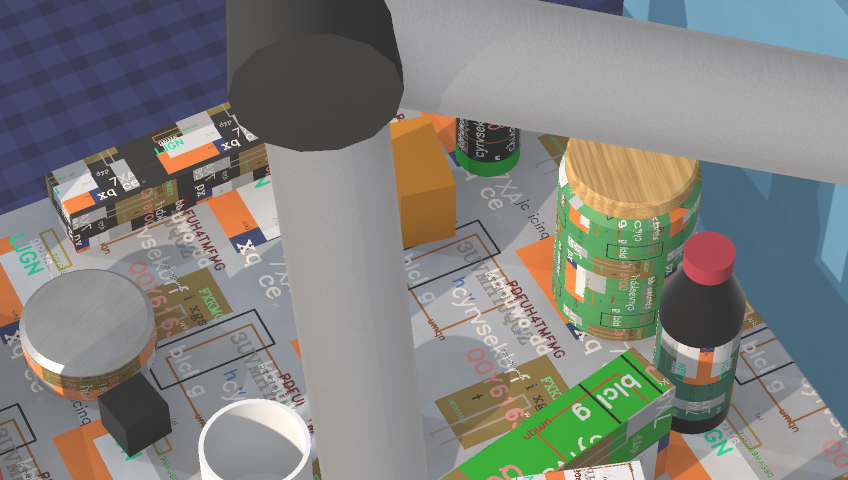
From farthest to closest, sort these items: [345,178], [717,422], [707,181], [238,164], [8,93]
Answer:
[8,93] > [707,181] > [238,164] > [717,422] > [345,178]

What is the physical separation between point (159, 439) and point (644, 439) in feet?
1.00

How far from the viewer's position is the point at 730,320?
150.4 centimetres

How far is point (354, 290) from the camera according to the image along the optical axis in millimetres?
944

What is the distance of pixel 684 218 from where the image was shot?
1.55 meters

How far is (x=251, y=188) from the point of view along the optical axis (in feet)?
5.62

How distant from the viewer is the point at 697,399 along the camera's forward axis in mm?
1556

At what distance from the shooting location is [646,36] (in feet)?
2.89

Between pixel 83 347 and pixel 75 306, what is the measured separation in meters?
0.03

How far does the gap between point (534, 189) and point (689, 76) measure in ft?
2.73

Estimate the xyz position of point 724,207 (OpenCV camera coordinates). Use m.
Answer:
(0.218, -0.024, 1.840)

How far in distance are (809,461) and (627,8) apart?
1.432 ft

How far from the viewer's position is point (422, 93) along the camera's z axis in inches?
33.87

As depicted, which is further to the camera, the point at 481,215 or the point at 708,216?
the point at 708,216

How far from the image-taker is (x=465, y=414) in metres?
1.59

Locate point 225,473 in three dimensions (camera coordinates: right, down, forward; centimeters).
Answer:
(-12.1, 14.2, 154.6)

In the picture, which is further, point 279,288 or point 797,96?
point 279,288
